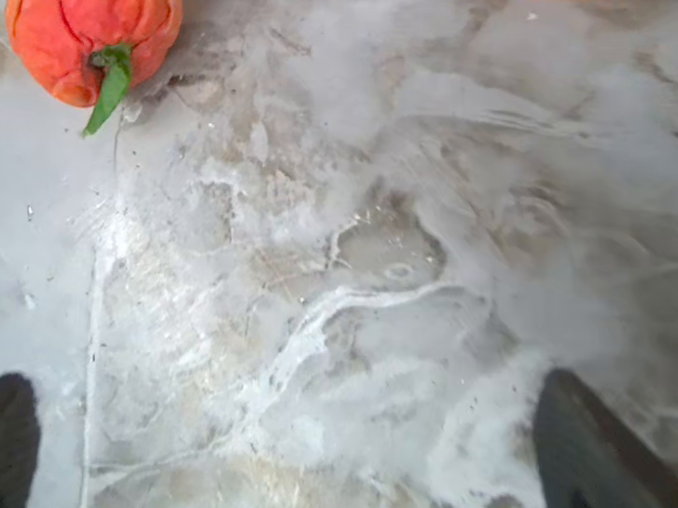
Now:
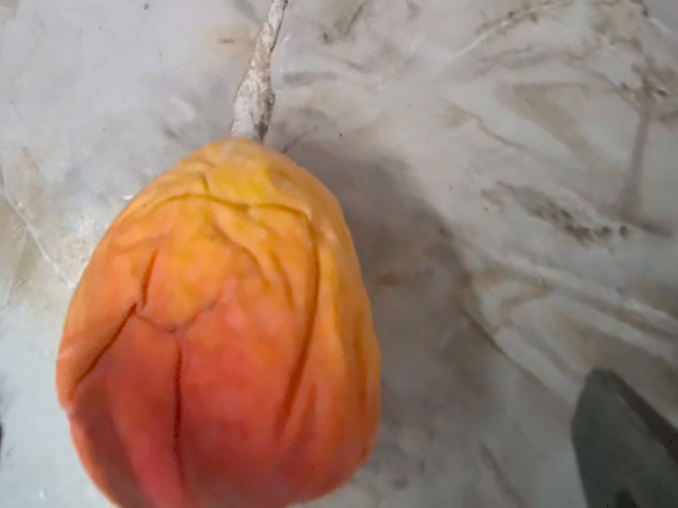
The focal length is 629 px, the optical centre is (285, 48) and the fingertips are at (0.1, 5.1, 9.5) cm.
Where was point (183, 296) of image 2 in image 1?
out of view
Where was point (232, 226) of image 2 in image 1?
out of view
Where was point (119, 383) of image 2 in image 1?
[32, 7]
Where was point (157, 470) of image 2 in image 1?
[59, 32]
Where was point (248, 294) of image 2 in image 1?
out of view
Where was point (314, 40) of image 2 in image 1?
out of view
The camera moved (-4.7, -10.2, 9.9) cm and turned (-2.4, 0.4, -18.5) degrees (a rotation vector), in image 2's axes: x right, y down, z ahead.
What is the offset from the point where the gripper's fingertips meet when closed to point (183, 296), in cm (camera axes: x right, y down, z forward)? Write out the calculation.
Match in image 1: out of view, so can't triangulate
Depth ≈ 11.0 cm
Right of the camera ≈ -1.8 cm
Down from the camera ≈ 4.0 cm
From the fingertips = (right, down, depth) - fingertips = (-1.8, 4.0, 11.0) - (0.1, 5.1, 9.5) = (-1.9, -1.1, 1.5) cm
Between the fingers? no
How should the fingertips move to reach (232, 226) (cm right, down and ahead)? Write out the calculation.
Match in image 1: out of view, so can't triangulate
Depth ≈ 11.6 cm
Right of the camera ≈ -1.0 cm
Down from the camera ≈ 3.1 cm
From the fingertips = (right, down, depth) - fingertips = (-1.0, 3.1, 11.6) - (0.1, 5.1, 9.5) = (-1.1, -2.0, 2.1) cm
Between the fingers? no
